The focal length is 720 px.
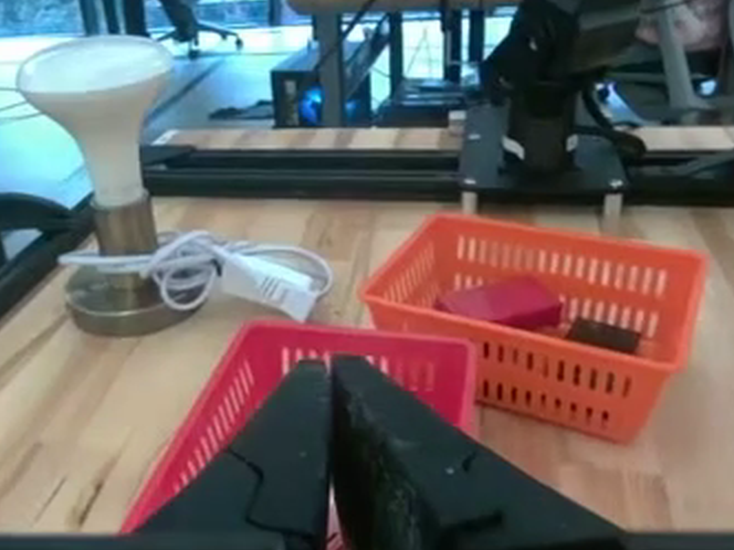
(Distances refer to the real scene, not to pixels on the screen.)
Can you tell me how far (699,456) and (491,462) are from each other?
317mm

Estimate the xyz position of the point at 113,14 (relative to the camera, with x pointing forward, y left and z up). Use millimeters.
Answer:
(4037, 1491, 1540)

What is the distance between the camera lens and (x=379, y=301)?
1.211ft

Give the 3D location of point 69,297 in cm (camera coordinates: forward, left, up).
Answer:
(45.8, 19.9, -1.5)

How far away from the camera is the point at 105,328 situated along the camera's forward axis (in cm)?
44.4

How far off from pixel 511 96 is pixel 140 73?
30.1 cm

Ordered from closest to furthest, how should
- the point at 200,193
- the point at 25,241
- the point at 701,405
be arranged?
the point at 701,405
the point at 25,241
the point at 200,193

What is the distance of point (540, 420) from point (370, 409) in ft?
0.999

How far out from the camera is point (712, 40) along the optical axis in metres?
1.977

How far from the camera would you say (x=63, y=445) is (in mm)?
360

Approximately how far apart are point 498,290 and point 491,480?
14.08 inches

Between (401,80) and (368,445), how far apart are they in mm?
2939

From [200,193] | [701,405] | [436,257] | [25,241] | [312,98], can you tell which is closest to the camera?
[701,405]

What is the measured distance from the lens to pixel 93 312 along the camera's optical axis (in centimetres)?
44.2

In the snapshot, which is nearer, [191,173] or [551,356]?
[551,356]

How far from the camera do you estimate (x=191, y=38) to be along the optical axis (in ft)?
13.049

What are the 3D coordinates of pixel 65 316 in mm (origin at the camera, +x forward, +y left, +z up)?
(470, 207, -29)

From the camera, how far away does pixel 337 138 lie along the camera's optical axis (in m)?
0.749

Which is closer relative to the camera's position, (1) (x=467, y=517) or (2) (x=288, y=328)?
(1) (x=467, y=517)

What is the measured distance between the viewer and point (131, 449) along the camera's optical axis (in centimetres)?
35.7

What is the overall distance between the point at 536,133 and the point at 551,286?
0.613 feet

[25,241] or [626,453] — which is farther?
[25,241]

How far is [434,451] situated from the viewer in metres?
0.075
